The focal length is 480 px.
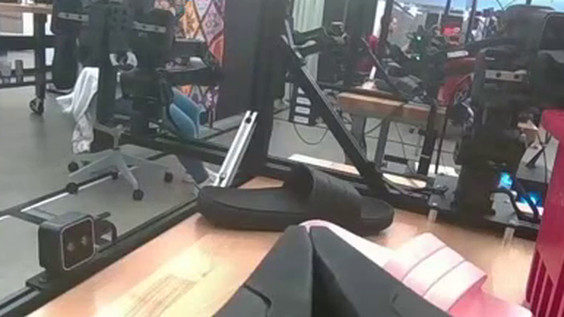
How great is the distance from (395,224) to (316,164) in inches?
9.36

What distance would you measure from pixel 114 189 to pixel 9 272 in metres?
1.127

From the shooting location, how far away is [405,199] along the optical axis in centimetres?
75.4

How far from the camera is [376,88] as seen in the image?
238.4cm

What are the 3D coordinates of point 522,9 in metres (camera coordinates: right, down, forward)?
(0.301, -0.186, 0.617)

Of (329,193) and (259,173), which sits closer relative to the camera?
(329,193)

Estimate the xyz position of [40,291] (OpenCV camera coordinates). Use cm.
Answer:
(-21.8, 11.9, 41.0)

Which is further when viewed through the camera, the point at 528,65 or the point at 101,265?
the point at 528,65

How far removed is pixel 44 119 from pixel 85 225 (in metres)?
4.531

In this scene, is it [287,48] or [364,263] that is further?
[287,48]

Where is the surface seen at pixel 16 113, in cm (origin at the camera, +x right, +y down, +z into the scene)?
(-260.1, -44.4, 454.7)

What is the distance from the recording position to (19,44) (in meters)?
4.257

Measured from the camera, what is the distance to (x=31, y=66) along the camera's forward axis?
4610 mm

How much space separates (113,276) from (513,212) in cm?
59.1

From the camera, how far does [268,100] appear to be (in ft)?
2.678

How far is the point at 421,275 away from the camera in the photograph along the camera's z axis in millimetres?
450

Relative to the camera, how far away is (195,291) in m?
0.455

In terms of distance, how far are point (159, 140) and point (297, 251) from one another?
33.59 inches

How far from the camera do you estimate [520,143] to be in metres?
0.675

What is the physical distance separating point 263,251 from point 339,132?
0.961ft

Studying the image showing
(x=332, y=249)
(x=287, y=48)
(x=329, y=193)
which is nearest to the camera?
(x=332, y=249)

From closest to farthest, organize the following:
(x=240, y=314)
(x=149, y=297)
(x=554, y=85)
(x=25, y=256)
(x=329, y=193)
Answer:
1. (x=240, y=314)
2. (x=149, y=297)
3. (x=554, y=85)
4. (x=329, y=193)
5. (x=25, y=256)

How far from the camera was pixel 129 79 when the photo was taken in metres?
0.876
